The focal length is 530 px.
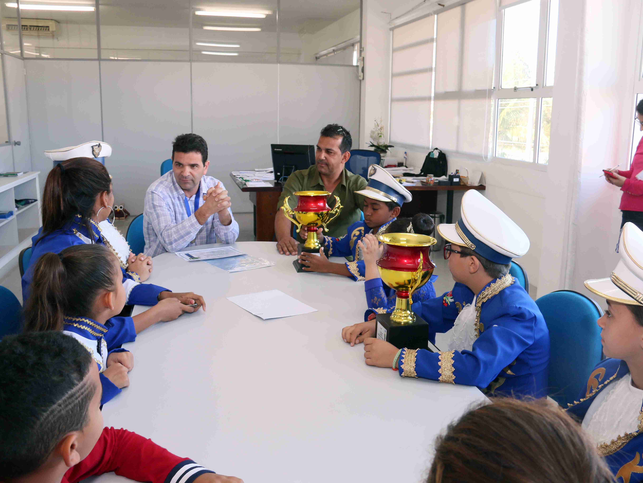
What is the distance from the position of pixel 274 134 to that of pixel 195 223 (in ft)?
16.9

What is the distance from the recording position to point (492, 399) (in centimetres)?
98

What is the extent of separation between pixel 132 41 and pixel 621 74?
604 centimetres

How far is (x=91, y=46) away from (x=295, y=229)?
520 centimetres

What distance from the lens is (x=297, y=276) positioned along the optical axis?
228 cm

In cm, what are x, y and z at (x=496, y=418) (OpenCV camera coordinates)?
(20, 20, 59)

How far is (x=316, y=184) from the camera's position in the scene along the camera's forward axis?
10.5ft

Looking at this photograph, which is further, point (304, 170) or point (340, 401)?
point (304, 170)

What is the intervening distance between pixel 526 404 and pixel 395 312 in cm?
91

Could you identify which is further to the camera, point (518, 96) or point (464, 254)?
point (518, 96)

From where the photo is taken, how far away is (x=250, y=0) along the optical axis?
7275 mm

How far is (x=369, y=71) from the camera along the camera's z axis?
7380 mm

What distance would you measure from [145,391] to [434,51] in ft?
18.6

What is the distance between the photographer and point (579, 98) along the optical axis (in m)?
3.35

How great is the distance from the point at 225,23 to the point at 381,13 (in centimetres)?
215

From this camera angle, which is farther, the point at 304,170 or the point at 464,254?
the point at 304,170

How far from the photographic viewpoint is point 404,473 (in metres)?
1.01

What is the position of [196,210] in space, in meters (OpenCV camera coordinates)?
(-0.66, -0.17, 2.80)

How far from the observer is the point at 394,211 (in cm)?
237

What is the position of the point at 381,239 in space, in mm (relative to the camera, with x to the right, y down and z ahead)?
(177, -6, 1554)

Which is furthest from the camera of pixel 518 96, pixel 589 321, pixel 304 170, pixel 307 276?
pixel 518 96

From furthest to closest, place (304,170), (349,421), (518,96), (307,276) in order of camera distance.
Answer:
(518,96), (304,170), (307,276), (349,421)

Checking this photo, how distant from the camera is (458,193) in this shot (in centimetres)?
546
